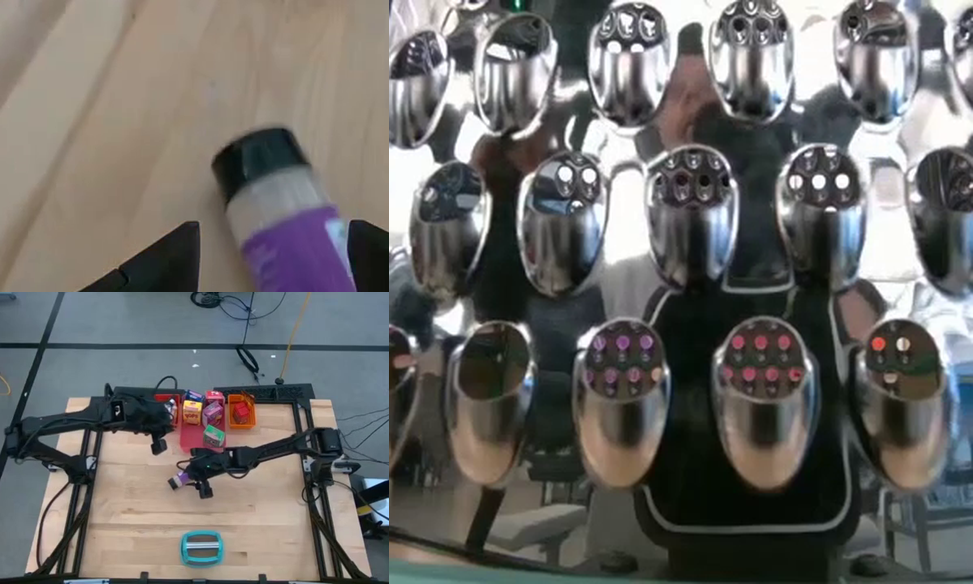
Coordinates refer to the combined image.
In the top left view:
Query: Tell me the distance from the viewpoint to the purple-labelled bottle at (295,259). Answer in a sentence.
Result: Its depth is about 145 mm.
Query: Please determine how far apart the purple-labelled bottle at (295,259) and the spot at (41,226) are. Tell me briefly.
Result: Straight line: 124 mm.
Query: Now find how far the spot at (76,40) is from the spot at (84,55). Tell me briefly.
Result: Around 15 mm, point to point.
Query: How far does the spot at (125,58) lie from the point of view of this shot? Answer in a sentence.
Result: I'd say 248 mm.
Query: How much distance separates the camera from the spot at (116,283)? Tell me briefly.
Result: 68 mm, roughly.
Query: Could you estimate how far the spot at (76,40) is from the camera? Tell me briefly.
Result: Maybe 256 mm.
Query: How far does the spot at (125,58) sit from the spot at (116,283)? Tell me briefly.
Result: About 199 mm apart.
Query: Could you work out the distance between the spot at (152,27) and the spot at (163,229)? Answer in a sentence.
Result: That's roughly 141 mm.
